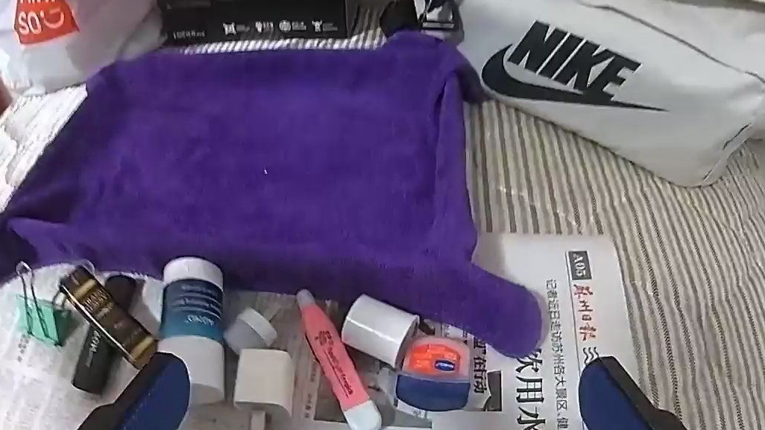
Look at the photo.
Would the white cap at (376, 330) go between two walls 1.8 centimetres apart?
Answer:
no
How far does the camera sit from the purple towel at (294, 168)?
Answer:
31.7 centimetres
Let me check the distance from the purple towel at (294, 168) to the white cap at (376, 330).
Answer:
14.7 centimetres
